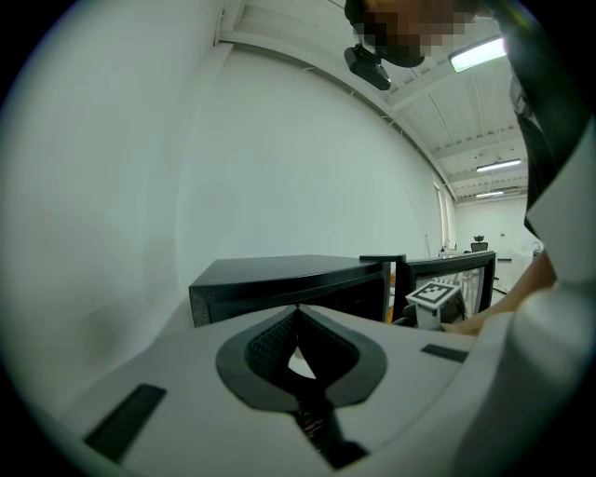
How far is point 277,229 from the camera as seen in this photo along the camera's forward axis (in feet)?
2.202

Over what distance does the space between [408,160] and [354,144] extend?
1309mm

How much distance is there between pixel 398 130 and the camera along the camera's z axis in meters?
1.576

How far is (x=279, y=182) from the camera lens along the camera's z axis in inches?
27.17

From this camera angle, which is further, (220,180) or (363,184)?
(363,184)

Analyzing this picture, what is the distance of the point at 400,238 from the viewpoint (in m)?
1.259

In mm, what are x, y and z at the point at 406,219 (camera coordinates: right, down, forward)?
(1219, -211, 1354)

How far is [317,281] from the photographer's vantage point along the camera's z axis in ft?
0.662

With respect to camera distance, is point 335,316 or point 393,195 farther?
point 393,195

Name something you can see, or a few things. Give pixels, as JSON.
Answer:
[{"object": "black office chair", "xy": [480, 247]}]

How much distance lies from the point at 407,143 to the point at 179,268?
10.138ft

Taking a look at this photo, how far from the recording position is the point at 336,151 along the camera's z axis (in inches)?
35.54

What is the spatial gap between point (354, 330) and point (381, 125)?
2.179 m

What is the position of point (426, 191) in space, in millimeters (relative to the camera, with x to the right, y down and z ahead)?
(2190, -801, 1859)

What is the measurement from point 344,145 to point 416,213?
141.0cm

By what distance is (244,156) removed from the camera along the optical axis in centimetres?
61.0

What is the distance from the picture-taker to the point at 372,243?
3.333 feet

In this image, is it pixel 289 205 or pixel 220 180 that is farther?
pixel 289 205
